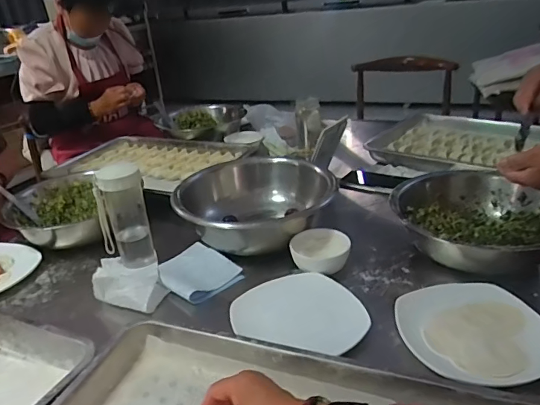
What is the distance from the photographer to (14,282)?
33.24 inches

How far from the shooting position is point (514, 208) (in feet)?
2.923

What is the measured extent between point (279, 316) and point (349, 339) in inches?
4.22

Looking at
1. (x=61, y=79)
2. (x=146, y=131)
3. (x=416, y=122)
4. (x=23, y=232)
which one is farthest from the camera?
(x=146, y=131)

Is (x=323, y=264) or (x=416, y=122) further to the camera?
(x=416, y=122)

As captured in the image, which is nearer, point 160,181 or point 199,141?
point 160,181

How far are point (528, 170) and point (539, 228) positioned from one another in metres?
0.231

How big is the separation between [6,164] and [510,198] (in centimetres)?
119.6

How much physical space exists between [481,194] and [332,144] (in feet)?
1.147

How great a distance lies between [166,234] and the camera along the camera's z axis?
1.103 metres

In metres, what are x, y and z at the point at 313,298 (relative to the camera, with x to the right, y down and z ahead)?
(0.067, 0.148, 0.719)

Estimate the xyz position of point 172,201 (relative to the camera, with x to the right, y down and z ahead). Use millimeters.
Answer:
(-186, -2, 876)

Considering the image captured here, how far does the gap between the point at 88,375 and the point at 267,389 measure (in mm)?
243

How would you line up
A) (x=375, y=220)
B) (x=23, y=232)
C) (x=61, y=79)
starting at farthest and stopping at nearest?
1. (x=61, y=79)
2. (x=375, y=220)
3. (x=23, y=232)

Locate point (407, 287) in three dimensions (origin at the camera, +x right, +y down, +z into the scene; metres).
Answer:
(0.223, 0.137, 0.761)

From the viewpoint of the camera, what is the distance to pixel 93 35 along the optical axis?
1560 mm

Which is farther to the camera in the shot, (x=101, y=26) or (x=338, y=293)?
(x=101, y=26)

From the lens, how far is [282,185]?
3.240 ft

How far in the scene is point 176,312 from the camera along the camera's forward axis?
2.459 feet

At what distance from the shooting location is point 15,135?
2486 millimetres

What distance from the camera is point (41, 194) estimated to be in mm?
1064

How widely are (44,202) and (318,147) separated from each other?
0.646 metres

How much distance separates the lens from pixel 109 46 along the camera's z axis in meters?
1.715
